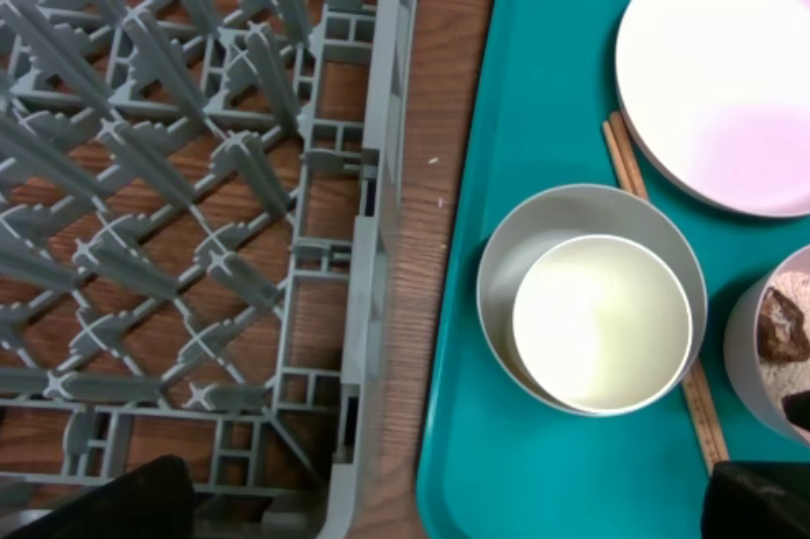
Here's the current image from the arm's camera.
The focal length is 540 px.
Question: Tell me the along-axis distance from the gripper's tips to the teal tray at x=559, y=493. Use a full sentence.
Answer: For the fingertips to be even with the teal tray, the arm must advance 14.7 cm.

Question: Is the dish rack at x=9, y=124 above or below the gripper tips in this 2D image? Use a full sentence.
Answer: The dish rack at x=9, y=124 appears above the gripper tips in the 2D image.

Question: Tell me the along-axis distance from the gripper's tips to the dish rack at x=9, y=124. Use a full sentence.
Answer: For the fingertips to be even with the dish rack at x=9, y=124, the arm must advance 15.9 cm.

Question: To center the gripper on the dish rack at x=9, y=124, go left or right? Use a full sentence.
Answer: Compared with the jaws, the dish rack at x=9, y=124 is off to the left.

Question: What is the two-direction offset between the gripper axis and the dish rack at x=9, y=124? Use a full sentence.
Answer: To center the dish rack at x=9, y=124 on the tool axis, the gripper moves 18.4 cm to the left and 4.0 cm up.

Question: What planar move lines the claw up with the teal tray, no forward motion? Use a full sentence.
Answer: To center the teal tray on the tool axis, the gripper moves 6.1 cm to the right and 15.6 cm down.

